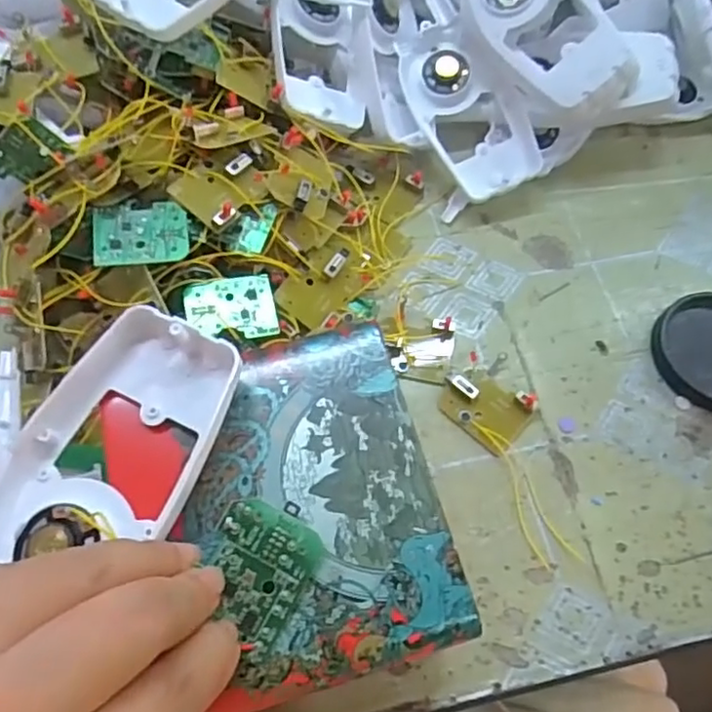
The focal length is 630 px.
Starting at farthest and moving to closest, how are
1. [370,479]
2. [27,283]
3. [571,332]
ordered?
1. [571,332]
2. [27,283]
3. [370,479]

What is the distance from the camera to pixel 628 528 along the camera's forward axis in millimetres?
303

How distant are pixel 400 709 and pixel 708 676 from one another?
808mm

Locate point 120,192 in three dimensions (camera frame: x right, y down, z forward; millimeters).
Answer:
(-116, -80, 312)

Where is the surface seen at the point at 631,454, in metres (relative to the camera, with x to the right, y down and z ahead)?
(0.139, 0.049, 0.320)

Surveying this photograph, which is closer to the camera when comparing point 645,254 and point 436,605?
point 436,605

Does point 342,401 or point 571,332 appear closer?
point 342,401

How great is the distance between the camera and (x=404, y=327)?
338 millimetres

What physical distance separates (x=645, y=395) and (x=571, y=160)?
16.2cm

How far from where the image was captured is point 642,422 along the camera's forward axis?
0.327 meters

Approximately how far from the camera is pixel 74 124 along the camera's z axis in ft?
1.088

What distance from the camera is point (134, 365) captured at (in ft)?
0.757

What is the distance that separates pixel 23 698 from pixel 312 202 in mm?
260

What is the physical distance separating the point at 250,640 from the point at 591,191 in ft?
1.088

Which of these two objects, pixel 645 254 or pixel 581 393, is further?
pixel 645 254

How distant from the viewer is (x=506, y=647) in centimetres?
27.9

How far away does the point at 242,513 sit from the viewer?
0.198m

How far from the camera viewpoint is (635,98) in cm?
37.6

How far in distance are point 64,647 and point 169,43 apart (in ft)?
0.984

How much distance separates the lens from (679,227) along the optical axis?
0.385 metres

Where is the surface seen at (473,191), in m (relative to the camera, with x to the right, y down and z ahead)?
(0.069, -0.097, 0.373)

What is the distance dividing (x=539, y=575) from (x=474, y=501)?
0.044 m

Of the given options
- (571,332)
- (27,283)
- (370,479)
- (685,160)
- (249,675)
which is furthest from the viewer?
(685,160)
